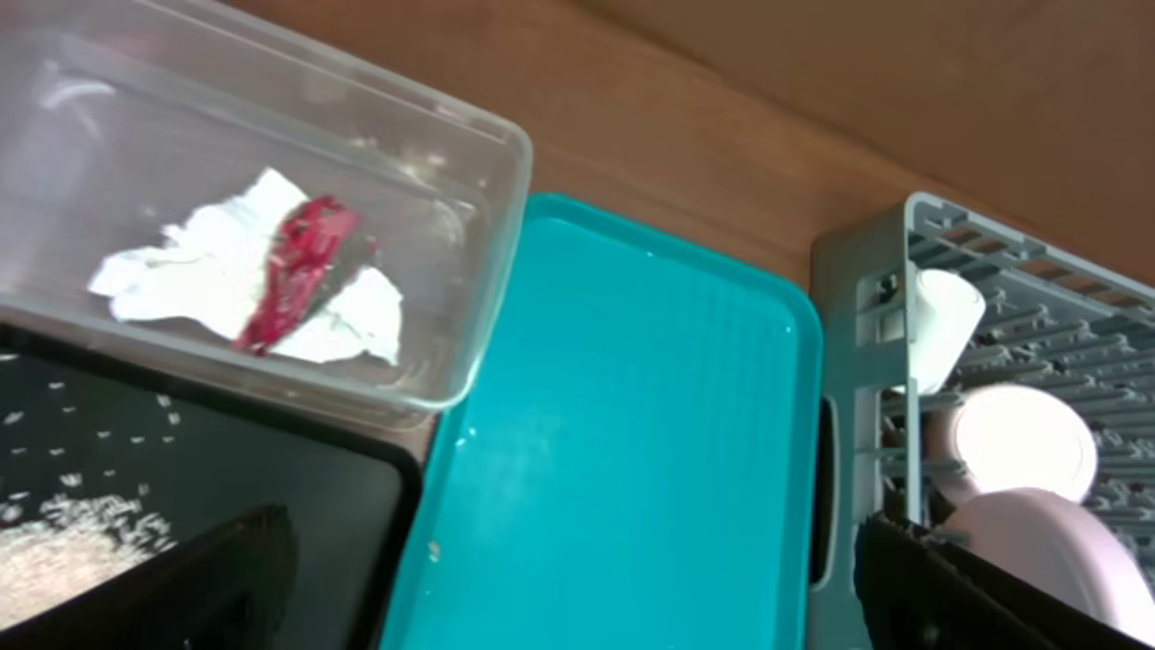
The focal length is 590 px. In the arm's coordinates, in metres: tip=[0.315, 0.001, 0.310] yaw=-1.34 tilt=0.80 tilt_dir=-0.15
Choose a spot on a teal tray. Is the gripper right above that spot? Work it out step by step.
Teal tray: at (610, 533)
Where the gripper would land: (403, 500)
Error right in the image ≈ 0.148 m
Error up in the image ≈ -0.022 m
Image right, in the arm's axes = (cos(yaw), sin(yaw)) = (cos(-1.34), sin(-1.34)) = (0.229, -0.973)
Image up, in the arm's axes = (-sin(yaw), cos(yaw)) = (0.973, 0.229)
Move = error right × image right + error up × image up = 0.148 × (0.229, -0.973) + (-0.022) × (0.973, 0.229) = (0.012, -0.149) m
Goal = tip + move = (0.315, 0.001) + (0.012, -0.149) = (0.327, -0.148) m
Distance to move = √(0.012² + (-0.149)²) = 0.149 m
Lined up (within 0.02 m)? 0.149 ≥ 0.02, so no
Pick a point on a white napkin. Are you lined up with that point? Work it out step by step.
White napkin: at (194, 278)
Where the gripper would land: (403, 500)
Error right in the image ≈ -0.134 m
Error up in the image ≈ 0.126 m
Image right, in the arm's axes = (cos(yaw), sin(yaw)) = (cos(-1.34), sin(-1.34)) = (0.229, -0.973)
Image up, in the arm's axes = (-sin(yaw), cos(yaw)) = (0.973, 0.229)
Move = error right × image right + error up × image up = -0.134 × (0.229, -0.973) + 0.126 × (0.973, 0.229) = (0.092, 0.159) m
Goal = tip + move = (0.315, 0.001) + (0.092, 0.159) = (0.407, 0.160) m
Distance to move = √(0.092² + 0.159²) = 0.184 m
Lined up (within 0.02 m)? 0.184 ≥ 0.02, so no
